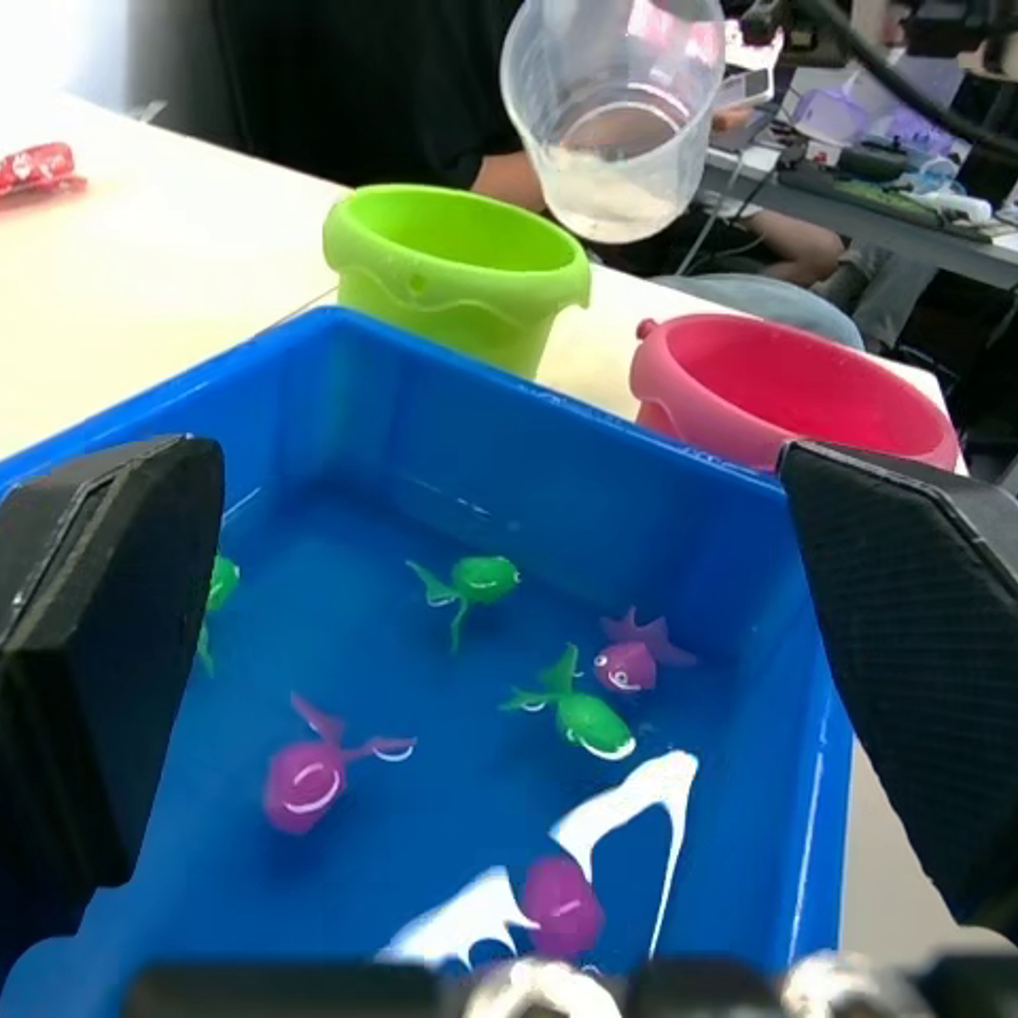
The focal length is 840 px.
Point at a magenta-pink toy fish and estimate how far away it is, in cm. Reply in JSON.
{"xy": [624, 667], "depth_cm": 25.8}
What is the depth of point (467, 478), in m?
0.286
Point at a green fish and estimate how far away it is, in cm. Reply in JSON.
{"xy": [588, 720], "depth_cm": 23.7}
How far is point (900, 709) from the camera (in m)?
0.074
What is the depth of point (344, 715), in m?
0.228
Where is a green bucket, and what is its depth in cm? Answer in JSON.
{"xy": [465, 270], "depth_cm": 31.3}
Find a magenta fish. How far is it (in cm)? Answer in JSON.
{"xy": [558, 900], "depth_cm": 19.2}
